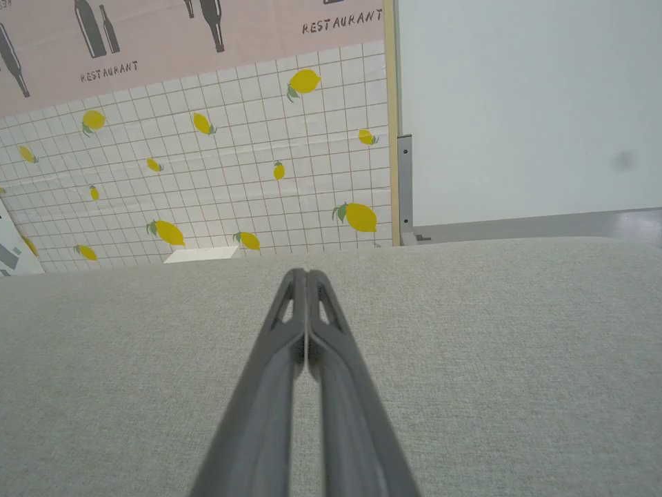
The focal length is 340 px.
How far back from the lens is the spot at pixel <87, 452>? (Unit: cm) Its depth is about 21.5 cm.
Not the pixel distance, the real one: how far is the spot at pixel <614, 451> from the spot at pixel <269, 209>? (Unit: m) Straight line: 0.839 m.
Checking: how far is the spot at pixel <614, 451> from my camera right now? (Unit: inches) 7.8 in.
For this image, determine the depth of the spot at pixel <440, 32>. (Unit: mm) That's 874 mm.
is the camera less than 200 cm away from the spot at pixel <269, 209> yes
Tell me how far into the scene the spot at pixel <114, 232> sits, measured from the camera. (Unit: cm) Approximately 101.6 cm.
